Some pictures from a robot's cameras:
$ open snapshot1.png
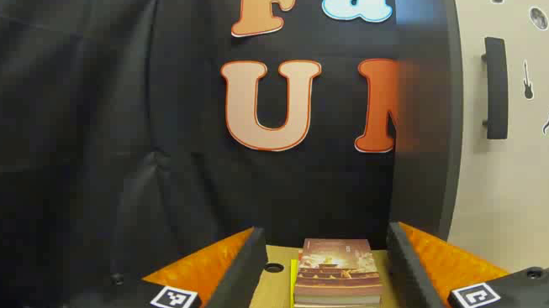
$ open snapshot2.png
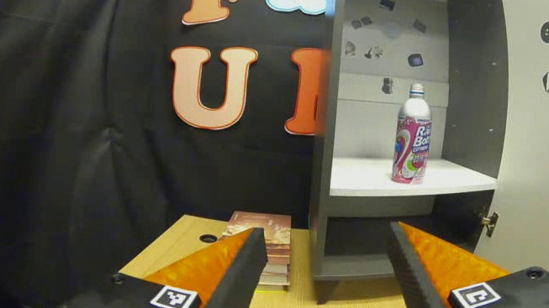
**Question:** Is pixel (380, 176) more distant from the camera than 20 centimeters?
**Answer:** yes

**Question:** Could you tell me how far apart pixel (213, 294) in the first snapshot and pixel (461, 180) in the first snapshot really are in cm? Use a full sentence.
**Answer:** Measured in 3D, the distance from pixel (213, 294) in the first snapshot to pixel (461, 180) in the first snapshot is 31 centimeters.

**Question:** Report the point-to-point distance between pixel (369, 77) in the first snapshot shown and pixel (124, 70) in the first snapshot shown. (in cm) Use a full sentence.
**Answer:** The 3D distance between pixel (369, 77) in the first snapshot shown and pixel (124, 70) in the first snapshot shown comes to 79 centimeters.

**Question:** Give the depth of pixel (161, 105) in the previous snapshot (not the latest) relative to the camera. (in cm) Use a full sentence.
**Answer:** The distance from the camera to pixel (161, 105) in the previous snapshot (not the latest) is 88 centimeters.

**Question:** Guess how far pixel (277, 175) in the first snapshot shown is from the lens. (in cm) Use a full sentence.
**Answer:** The camera's distance to pixel (277, 175) in the first snapshot shown comes out to 84 centimeters.

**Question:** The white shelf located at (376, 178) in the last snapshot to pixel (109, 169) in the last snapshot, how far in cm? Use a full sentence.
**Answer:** Between the white shelf located at (376, 178) in the last snapshot and pixel (109, 169) in the last snapshot, the distance is 94 centimeters.

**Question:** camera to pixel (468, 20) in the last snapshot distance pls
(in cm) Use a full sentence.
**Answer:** Along the camera's viewing axis, pixel (468, 20) in the last snapshot is 45 centimeters out.

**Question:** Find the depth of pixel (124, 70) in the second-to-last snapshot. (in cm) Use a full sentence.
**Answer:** Judging by eye, pixel (124, 70) in the second-to-last snapshot is 77 centimeters from the camera.

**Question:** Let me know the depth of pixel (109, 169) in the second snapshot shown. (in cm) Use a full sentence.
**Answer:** The camera is separated from pixel (109, 169) in the second snapshot shown by 91 centimeters.

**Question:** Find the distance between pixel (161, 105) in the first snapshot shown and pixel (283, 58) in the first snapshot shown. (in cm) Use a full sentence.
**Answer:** The Euclidean distance from pixel (161, 105) in the first snapshot shown to pixel (283, 58) in the first snapshot shown measures 47 centimeters.

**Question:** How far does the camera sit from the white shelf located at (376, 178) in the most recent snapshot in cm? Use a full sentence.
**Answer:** The range from the camera to the white shelf located at (376, 178) in the most recent snapshot is 46 centimeters.

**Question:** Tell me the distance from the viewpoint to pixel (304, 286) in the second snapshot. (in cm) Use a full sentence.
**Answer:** The photo places pixel (304, 286) in the second snapshot at a depth of 58 centimeters.

